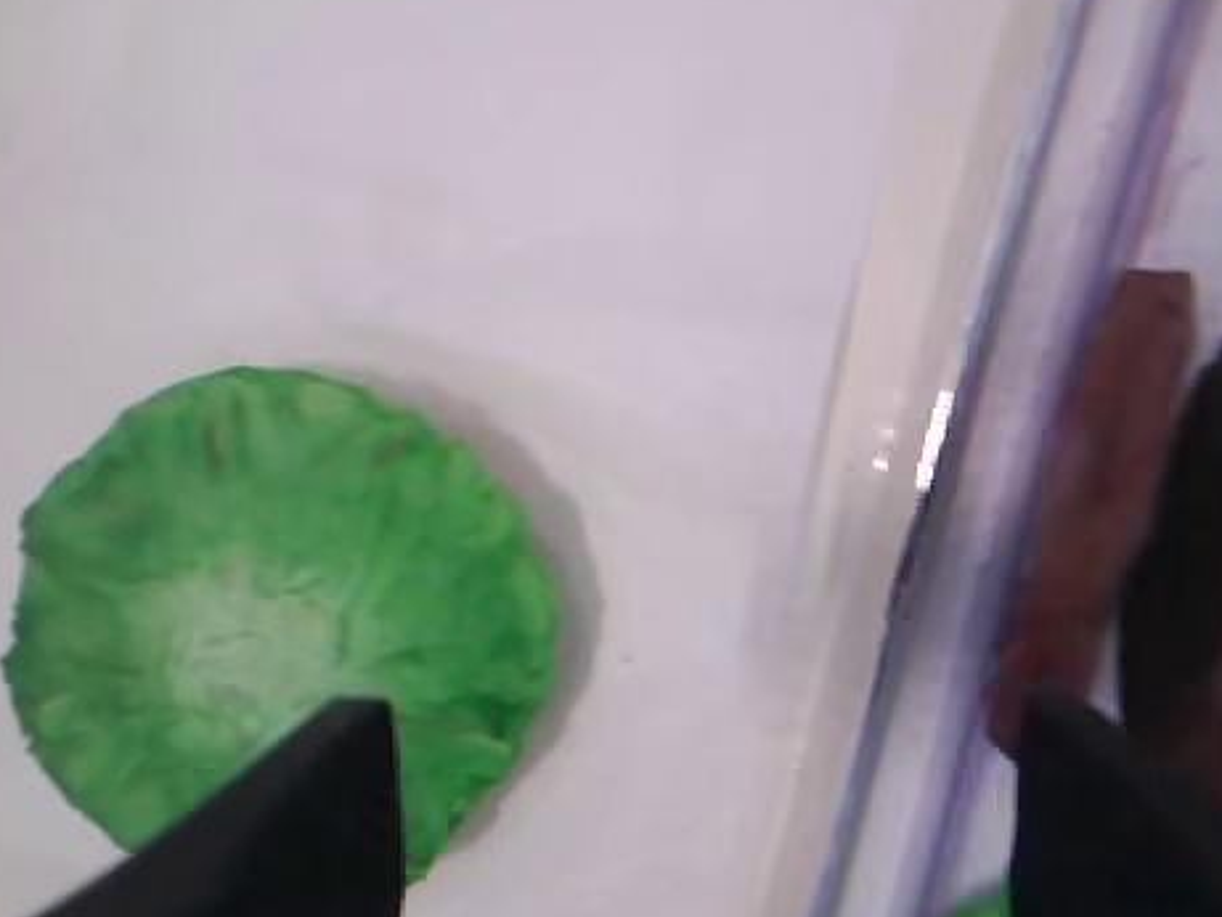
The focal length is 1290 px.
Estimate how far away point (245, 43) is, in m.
0.29
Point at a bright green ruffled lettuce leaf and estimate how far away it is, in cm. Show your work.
Position in the image: (269, 544)
Edges: (21, 590), (554, 645)
Size in the image = sqrt((554 - 21)^2 + (645 - 590)^2) = 536 px
Actual size ≈ 11.9 cm
Depth = focal length * actual size / size in the image = 1290 * 11.9 / 536 = 28.6 cm
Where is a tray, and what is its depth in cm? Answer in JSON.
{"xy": [658, 237], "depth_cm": 28.7}
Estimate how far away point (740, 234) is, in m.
0.28
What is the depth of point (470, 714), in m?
0.28
